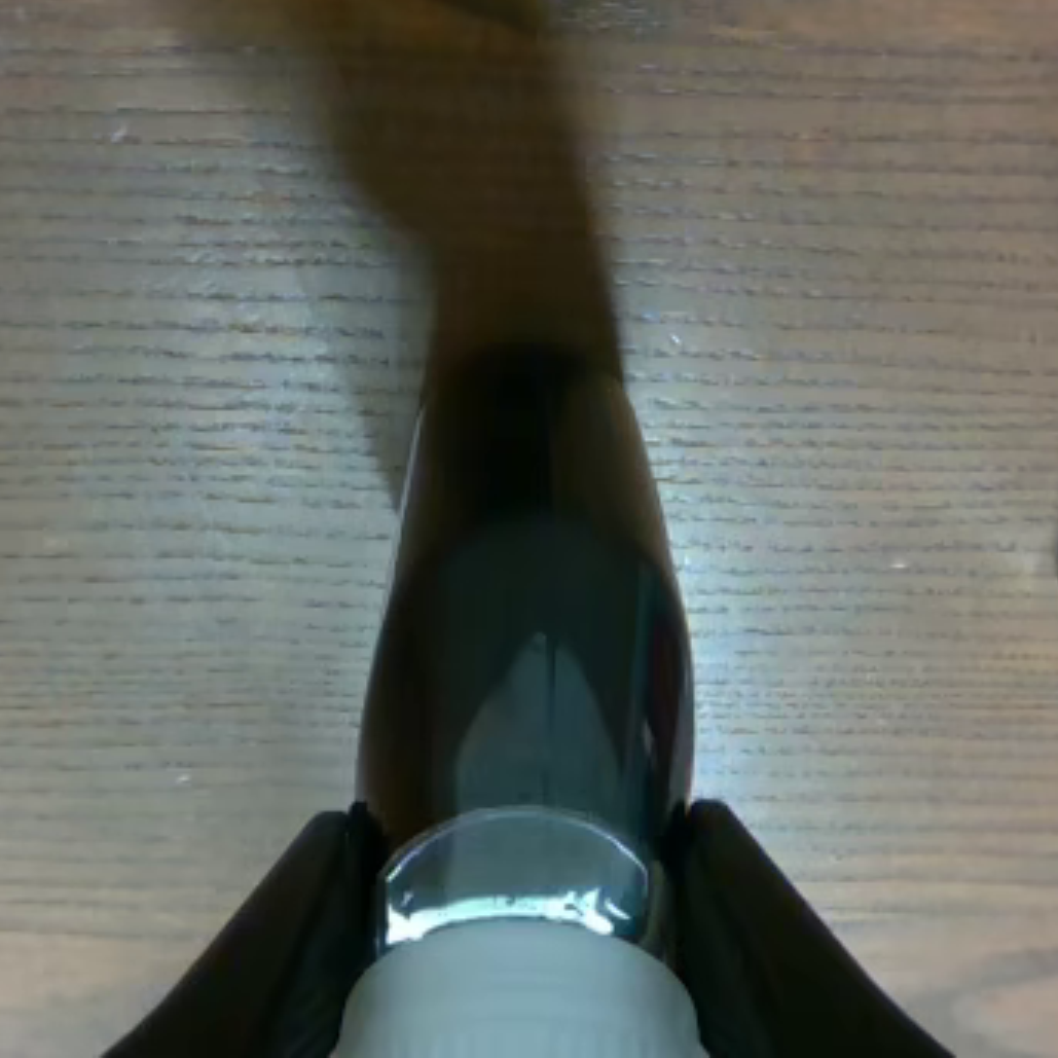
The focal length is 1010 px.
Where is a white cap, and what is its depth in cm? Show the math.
Location: (510, 985)
Opposite edges: (356, 988), (683, 988)
Size in pixels = 683 − 356 = 327 px
Physical size ≈ 2.5 cm
Distance from the camera = focal length × physical size ÷ size in pixels = 1010 × 2.5 ÷ 327 = 7.7 cm
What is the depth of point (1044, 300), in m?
0.15
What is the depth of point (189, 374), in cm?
14.6
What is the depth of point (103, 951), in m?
0.21
